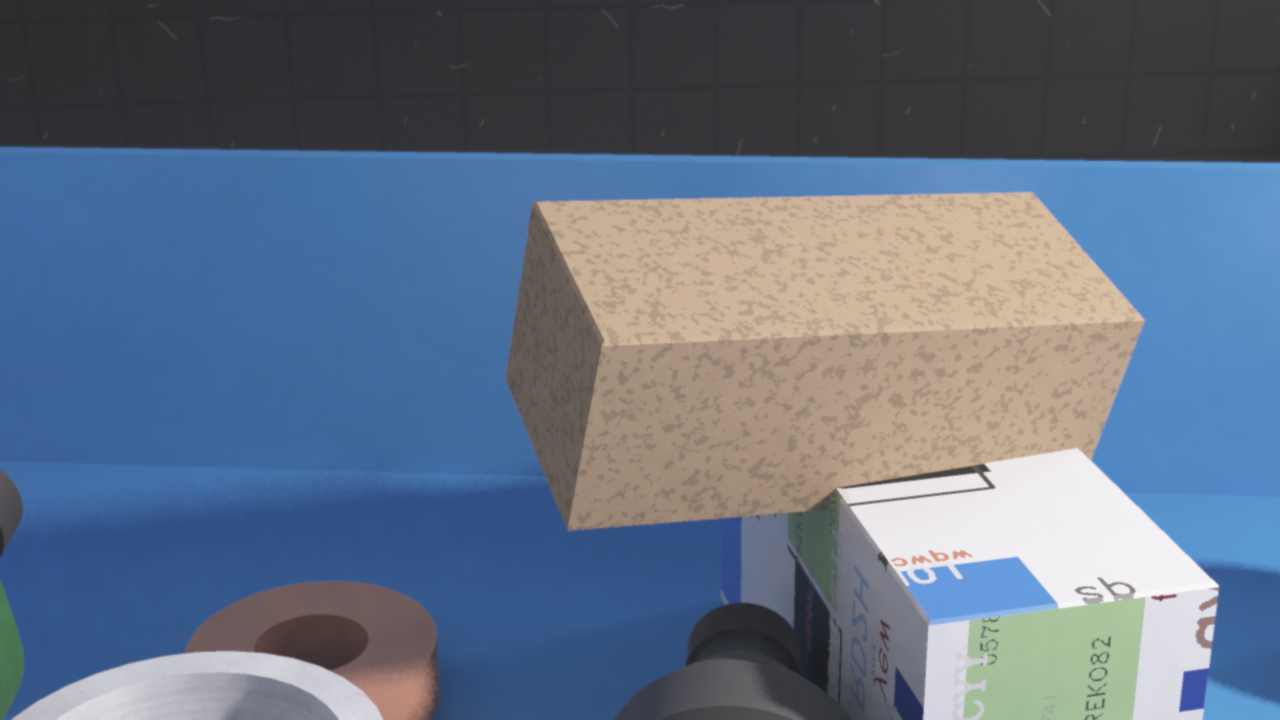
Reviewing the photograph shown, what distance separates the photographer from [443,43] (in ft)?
3.30

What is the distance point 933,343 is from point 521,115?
616mm

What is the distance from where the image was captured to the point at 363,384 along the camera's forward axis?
65.6 cm

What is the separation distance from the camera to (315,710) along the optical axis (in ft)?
1.49

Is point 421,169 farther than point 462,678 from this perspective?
Yes

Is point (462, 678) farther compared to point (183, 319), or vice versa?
point (183, 319)

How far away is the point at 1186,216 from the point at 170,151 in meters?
0.34

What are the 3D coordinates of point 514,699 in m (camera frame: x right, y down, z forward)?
(-0.036, 0.097, 0.534)

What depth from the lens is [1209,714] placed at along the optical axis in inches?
20.56

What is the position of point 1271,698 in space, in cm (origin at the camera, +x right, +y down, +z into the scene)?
(17.9, 9.6, 52.9)

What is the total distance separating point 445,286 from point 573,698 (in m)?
0.17

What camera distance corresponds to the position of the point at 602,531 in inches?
24.64

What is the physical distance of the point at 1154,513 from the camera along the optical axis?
632mm

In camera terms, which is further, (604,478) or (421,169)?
(421,169)

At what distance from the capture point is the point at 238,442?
670 mm

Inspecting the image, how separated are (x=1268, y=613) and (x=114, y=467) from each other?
0.40 m

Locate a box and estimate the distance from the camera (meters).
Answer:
[802, 347], 0.424 meters

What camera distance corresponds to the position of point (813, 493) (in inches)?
17.86
